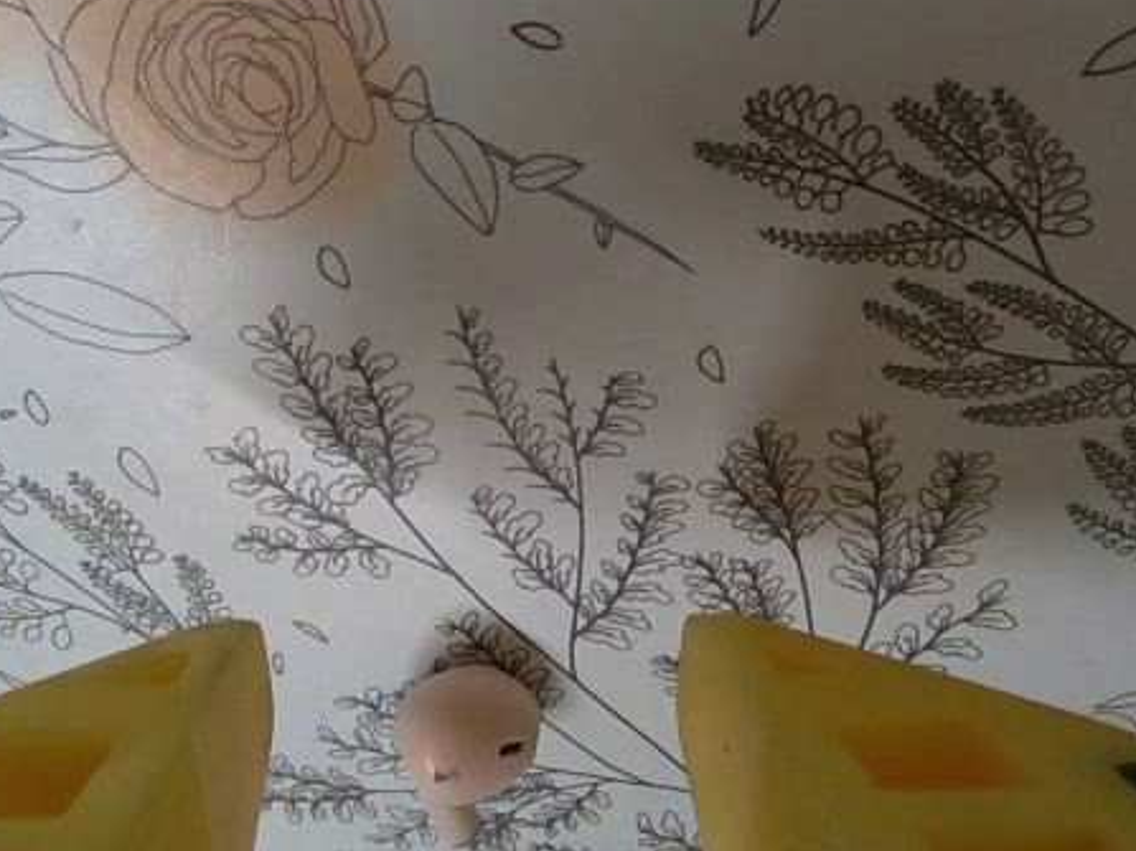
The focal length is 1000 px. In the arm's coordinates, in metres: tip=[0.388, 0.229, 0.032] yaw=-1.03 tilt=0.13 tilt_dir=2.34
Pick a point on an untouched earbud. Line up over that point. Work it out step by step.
Untouched earbud: at (461, 737)
Spot straight below the gripper: (492, 530)
Error right in the picture ≈ -0.003 m
Error up in the picture ≈ -0.026 m
Picture right, in the arm's axes = (cos(yaw), sin(yaw)) = (cos(-1.03), sin(-1.03)) = (0.515, -0.857)
Picture up, in the arm's axes = (-sin(yaw), cos(yaw)) = (0.857, 0.515)
Move = error right · picture right + error up · picture up = -0.003 · (0.515, -0.857) + (-0.026) · (0.857, 0.515) = (-0.024, -0.011) m
Target = tip + move = (0.388, 0.229) + (-0.024, -0.011) = (0.364, 0.218) m
Length of the move = √((-0.024)² + (-0.011)²) = 0.026 m
Lined up before moving (within 0.02 m)? 0.026 ≥ 0.02, so no
